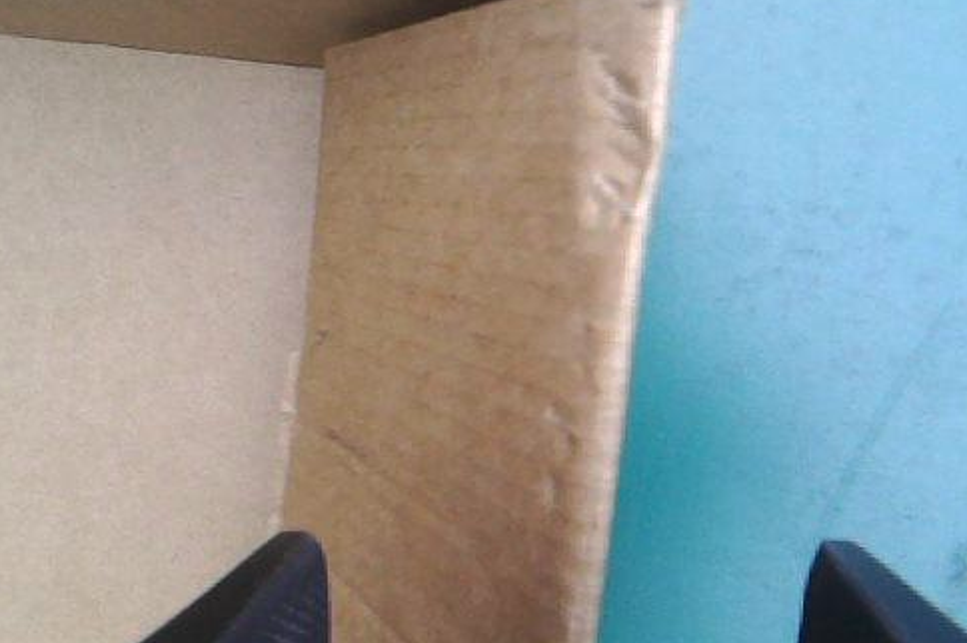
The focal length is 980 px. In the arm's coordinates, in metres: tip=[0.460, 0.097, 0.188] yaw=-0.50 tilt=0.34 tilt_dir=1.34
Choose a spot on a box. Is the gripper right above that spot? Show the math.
Box: at (246, 292)
Going straight down, the gripper lands at: (600, 475)
Error right in the image ≈ -0.081 m
Error up in the image ≈ 0.040 m
Image right, in the arm's axes = (cos(yaw), sin(yaw)) = (cos(-0.50), sin(-0.50)) = (0.878, -0.479)
Image up, in the arm's axes = (-sin(yaw), cos(yaw)) = (0.479, 0.878)
Move = error right * image right + error up * image up = -0.081 * (0.878, -0.479) + 0.040 * (0.479, 0.878) = (-0.052, 0.074) m
Goal = tip + move = (0.460, 0.097) + (-0.052, 0.074) = (0.408, 0.171) m
Distance to move = sqrt((-0.052)^2 + 0.074^2) = 0.090 m
Lined up (within 0.02 m)? 0.090 >= 0.02, so no
